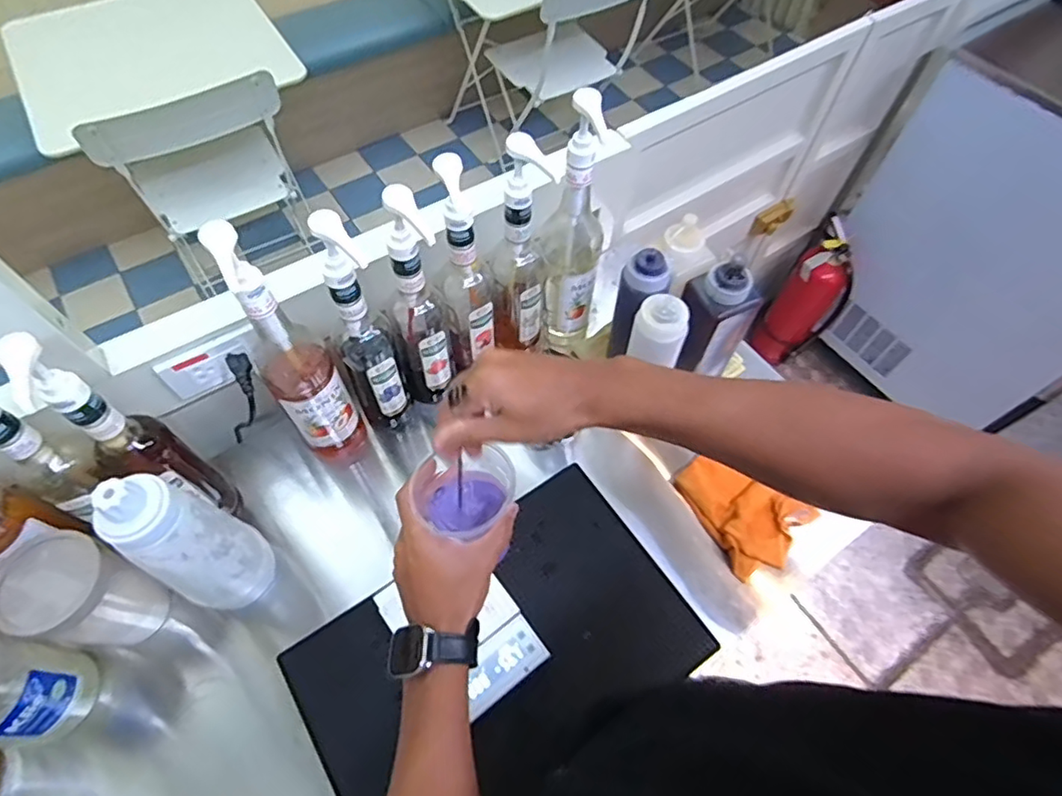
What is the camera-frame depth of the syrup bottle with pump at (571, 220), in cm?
78.5
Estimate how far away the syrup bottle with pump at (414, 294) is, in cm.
73.3
